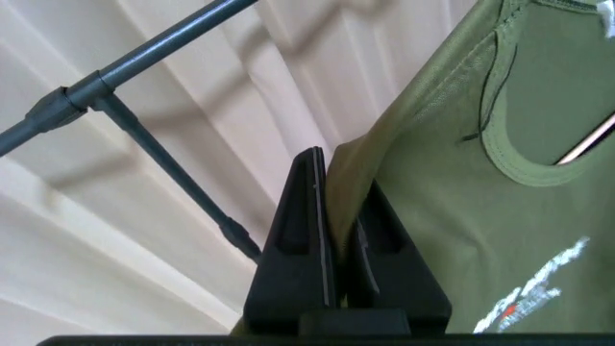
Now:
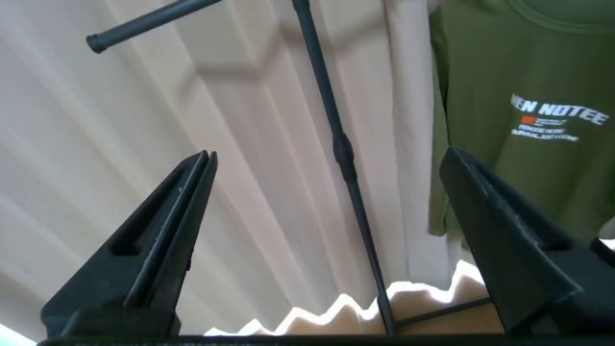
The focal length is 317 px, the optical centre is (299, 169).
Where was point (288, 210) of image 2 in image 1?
[214, 272]
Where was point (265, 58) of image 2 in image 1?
[133, 142]
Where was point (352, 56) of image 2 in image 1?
[227, 117]
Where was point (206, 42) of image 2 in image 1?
[51, 152]
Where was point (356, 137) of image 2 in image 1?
[261, 186]
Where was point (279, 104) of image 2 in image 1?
[166, 180]
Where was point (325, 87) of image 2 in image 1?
[190, 185]
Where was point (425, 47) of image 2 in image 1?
[291, 103]
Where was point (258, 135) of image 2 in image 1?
[154, 218]
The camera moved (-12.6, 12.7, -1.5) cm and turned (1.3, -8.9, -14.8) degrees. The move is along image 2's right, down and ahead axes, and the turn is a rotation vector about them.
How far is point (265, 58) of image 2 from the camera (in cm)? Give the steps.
Match in image 1: (133, 142)
Lens distortion: small
Without the rotation = (133, 142) rotated by (-1.3, 8.9, 14.8) degrees = (202, 118)
Parallax in x = 202 - 265 = -63 px
Pixels from centre = 202 - 299 = -97 px
Depth = (focal length × move right - pixels from centre × move ahead) / parallax = (317 × (-12.6) - (-97) × (-1.5)) / (-63) = (-3994.2 - 145.5) / (-63) = -4139.7 / (-63) = 65.7 cm
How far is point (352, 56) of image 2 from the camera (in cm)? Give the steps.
Match in image 1: (227, 117)
Lens distortion: small
Without the rotation = (227, 117) rotated by (-1.3, 8.9, 14.8) degrees = (291, 115)
Parallax in x = 291 - 352 = -61 px
Pixels from centre = 291 - 299 = -8 px
Depth = (focal length × move right - pixels from centre × move ahead) / parallax = (317 × (-12.6) - (-8) × (-1.5)) / (-61) = (-3994.2 - 12) / (-61) = -4006.2 / (-61) = 65.7 cm
